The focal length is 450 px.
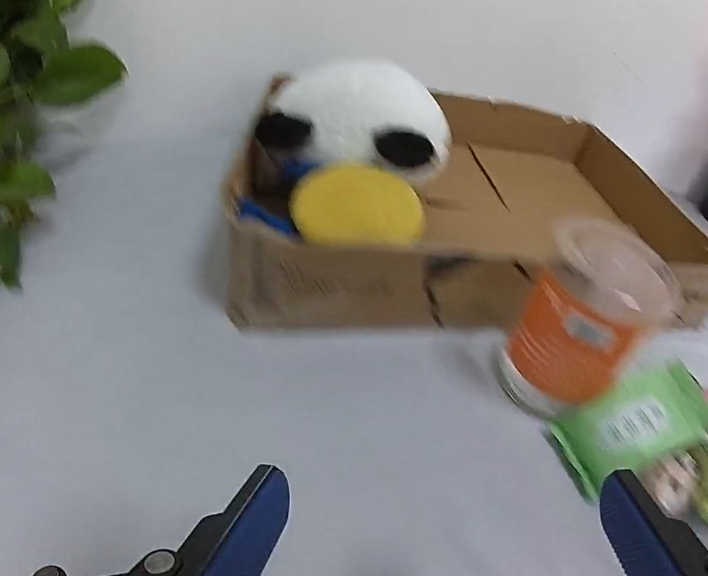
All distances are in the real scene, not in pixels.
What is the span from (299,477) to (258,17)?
47.8cm

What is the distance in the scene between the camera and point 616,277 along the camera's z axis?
0.199 metres

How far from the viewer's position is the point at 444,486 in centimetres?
21.6

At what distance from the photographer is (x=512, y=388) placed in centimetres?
26.0

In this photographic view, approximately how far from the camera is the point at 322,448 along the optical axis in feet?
0.754

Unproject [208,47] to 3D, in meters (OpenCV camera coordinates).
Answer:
(-0.185, -0.288, 0.457)

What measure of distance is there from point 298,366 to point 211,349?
2.34 inches

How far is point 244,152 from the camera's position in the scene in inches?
12.67

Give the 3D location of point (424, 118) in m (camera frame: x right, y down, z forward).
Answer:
(0.054, -0.143, 0.350)

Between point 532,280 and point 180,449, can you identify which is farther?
point 532,280

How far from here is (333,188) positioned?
0.313m

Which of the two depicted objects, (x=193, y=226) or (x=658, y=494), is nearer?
(x=658, y=494)

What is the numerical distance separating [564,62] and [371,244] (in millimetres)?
440

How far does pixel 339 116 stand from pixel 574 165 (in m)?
0.395

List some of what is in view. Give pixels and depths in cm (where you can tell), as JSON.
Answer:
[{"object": "panda plush", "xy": [361, 119], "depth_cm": 33.5}, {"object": "yellow round sponge", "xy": [357, 206], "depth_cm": 30.5}, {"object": "orange-labelled clear jar", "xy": [584, 318]}, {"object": "cardboard box", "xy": [649, 195], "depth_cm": 42.1}]

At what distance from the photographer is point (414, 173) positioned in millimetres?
354

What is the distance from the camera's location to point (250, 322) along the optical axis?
286 millimetres

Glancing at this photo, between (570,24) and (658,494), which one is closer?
(658,494)
